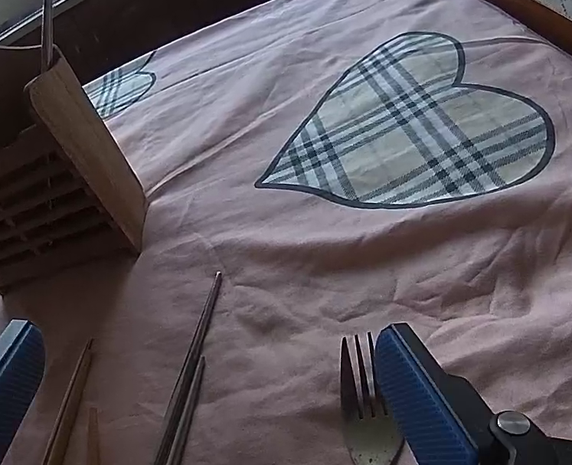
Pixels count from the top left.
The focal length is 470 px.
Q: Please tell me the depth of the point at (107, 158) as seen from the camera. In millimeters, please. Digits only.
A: 306
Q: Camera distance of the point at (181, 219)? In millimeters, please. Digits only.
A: 323
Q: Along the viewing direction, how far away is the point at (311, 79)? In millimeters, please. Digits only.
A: 394
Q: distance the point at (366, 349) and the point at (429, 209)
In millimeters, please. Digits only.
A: 84
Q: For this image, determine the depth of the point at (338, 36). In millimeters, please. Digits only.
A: 432
